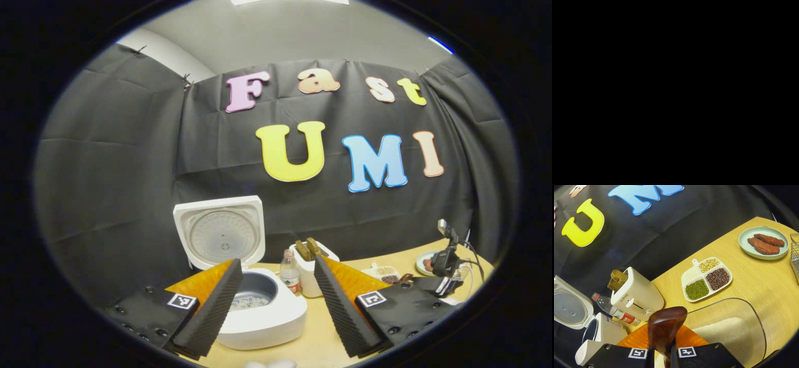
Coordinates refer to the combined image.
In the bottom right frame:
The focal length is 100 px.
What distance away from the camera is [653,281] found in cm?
54.7

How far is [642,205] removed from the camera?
0.374 m

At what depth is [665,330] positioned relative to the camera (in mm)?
67

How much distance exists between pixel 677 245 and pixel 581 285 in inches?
28.77

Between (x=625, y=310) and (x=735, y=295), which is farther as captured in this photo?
(x=625, y=310)

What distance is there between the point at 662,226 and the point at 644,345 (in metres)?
0.533

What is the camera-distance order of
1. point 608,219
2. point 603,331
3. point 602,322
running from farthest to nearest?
point 608,219 > point 602,322 > point 603,331

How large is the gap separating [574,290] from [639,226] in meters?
0.449

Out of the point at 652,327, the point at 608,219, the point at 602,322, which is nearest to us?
the point at 652,327

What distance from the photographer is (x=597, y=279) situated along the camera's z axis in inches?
20.81

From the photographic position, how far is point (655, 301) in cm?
31.3

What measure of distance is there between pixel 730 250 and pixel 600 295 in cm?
50.9

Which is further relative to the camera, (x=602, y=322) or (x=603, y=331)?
(x=602, y=322)

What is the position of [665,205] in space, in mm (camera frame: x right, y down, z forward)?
(-38, -412, 396)

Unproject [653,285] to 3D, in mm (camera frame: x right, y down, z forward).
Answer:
(-92, 42, 403)

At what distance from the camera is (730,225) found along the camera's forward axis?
1.578 ft

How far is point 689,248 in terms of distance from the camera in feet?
1.796

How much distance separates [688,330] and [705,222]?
56.6 cm

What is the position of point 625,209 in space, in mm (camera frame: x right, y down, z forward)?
(-244, -402, 367)

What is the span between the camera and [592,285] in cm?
53.3

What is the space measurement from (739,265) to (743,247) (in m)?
0.092

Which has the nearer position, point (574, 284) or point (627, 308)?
point (627, 308)

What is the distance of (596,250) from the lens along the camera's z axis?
438mm
